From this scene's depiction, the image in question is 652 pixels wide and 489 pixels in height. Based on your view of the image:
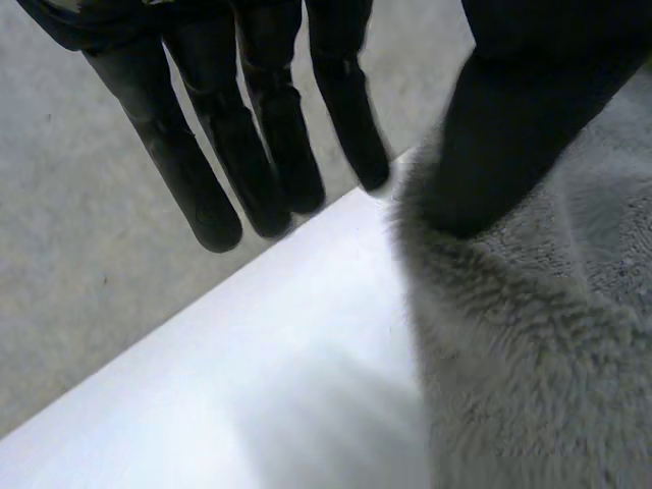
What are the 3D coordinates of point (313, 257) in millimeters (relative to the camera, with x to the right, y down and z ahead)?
(-18, 13, 537)

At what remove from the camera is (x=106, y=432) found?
400mm

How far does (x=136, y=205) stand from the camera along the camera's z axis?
57.6 cm

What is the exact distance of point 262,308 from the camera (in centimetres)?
47.2

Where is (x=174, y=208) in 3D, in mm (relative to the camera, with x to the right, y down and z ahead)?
(-230, -60, 603)

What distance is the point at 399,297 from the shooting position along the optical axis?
350 millimetres

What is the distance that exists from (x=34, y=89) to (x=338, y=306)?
478mm

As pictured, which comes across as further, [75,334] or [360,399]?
[75,334]

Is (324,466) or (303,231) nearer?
(324,466)

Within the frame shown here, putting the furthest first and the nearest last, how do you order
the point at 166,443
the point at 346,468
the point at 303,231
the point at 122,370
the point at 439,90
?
1. the point at 439,90
2. the point at 303,231
3. the point at 122,370
4. the point at 166,443
5. the point at 346,468

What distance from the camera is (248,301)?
1.692 feet

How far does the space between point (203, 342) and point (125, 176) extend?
27.2 centimetres

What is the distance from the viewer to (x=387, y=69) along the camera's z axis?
2.467 feet

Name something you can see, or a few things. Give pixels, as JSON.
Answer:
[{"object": "towel", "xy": [530, 346]}]

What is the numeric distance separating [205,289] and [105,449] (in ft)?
0.96

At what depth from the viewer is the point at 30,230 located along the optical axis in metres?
0.52

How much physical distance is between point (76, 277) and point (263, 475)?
442 millimetres

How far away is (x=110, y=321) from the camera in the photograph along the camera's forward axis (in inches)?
22.76
